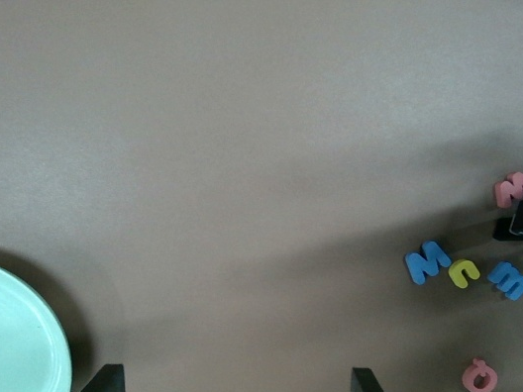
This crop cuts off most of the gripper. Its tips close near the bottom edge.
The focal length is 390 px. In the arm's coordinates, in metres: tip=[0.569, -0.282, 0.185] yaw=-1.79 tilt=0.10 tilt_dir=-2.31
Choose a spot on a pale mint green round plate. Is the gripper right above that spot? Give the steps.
Pale mint green round plate: pixel (9, 373)
Going straight down, the gripper lands at: (232, 281)
Error right in the image ≈ -0.204 m
Error up in the image ≈ -0.077 m
Image right, in the arm's axes = (cos(yaw), sin(yaw)) = (cos(-1.79), sin(-1.79)) = (-0.217, -0.976)
Image up, in the arm's axes = (-sin(yaw), cos(yaw)) = (0.976, -0.217)
Move = error right × image right + error up × image up = -0.204 × (-0.217, -0.976) + (-0.077) × (0.976, -0.217) = (-0.031, 0.216) m
Goal = tip + move = (0.569, -0.282) + (-0.031, 0.216) = (0.538, -0.066) m
Distance to move = √((-0.031)² + 0.216²) = 0.218 m
Lined up (within 0.02 m)? 0.218 ≥ 0.02, so no
